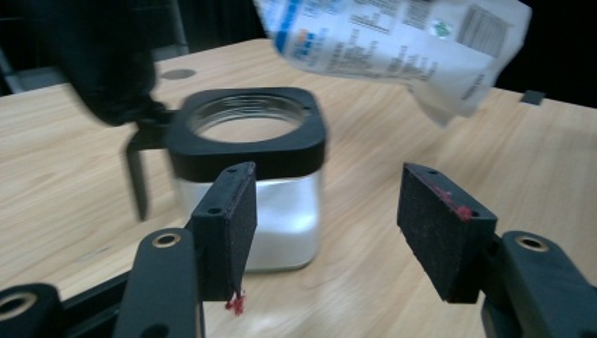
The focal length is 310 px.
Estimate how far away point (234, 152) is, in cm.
12.3
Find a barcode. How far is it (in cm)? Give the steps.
Pixel: (482, 35)
Endpoints: (464, 22), (503, 39)
Size in the image = sqrt((503 - 464)^2 + (39 - 22)^2) = 43 px
Physical size: about 2.9 cm
Distance from the camera = focal length * physical size / size in the image = 310 * 2.9 / 43 = 20.9 cm
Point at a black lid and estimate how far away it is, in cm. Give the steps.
Pixel: (286, 157)
Endpoints: (166, 136), (325, 132)
Size in the image = sqrt((325 - 166)^2 + (136 - 132)^2) = 159 px
Physical size: about 6.9 cm
Distance from the camera = focal length * physical size / size in the image = 310 * 6.9 / 159 = 13.5 cm
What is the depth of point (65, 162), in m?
0.263
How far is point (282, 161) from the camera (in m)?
0.127
